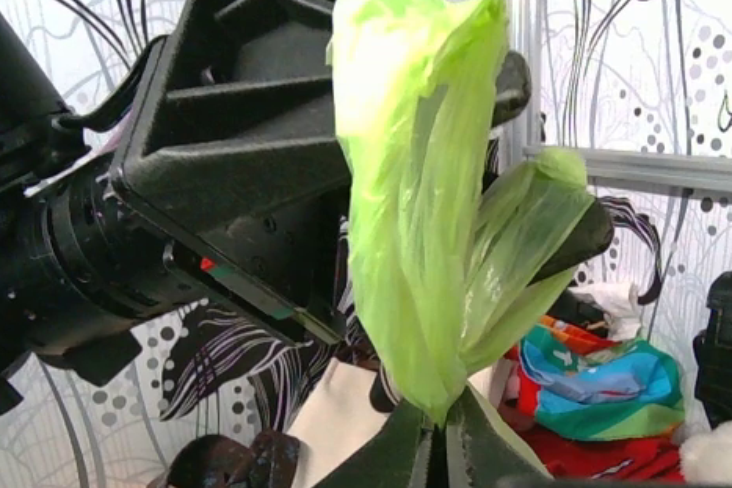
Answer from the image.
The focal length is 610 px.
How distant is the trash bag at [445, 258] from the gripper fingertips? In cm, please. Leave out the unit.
4.7
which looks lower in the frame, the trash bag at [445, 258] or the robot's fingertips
the robot's fingertips
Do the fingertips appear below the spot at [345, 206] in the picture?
yes
